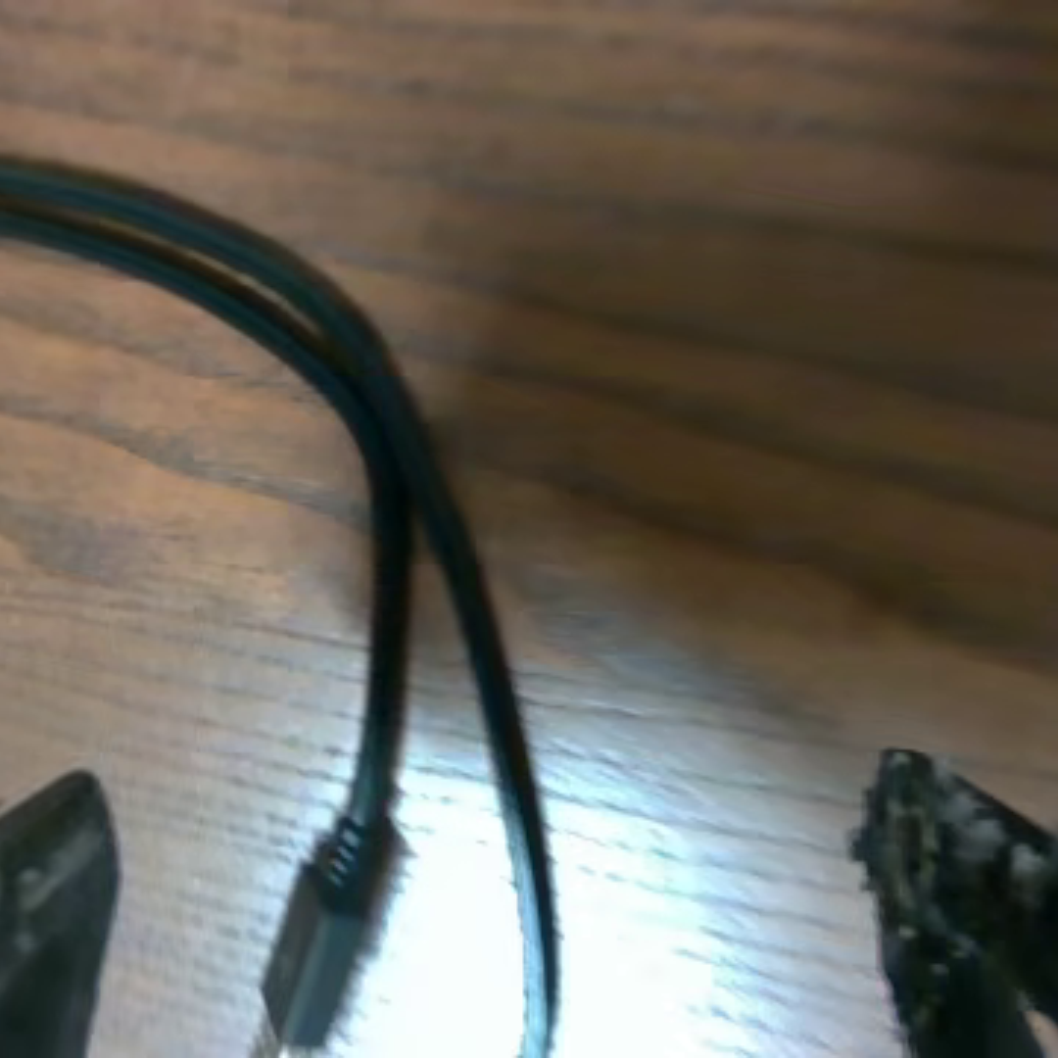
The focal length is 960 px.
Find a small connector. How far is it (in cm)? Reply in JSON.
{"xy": [321, 938], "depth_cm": 13.8}
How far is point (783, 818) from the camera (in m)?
0.13
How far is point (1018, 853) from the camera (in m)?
0.07
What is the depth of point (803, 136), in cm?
12.1
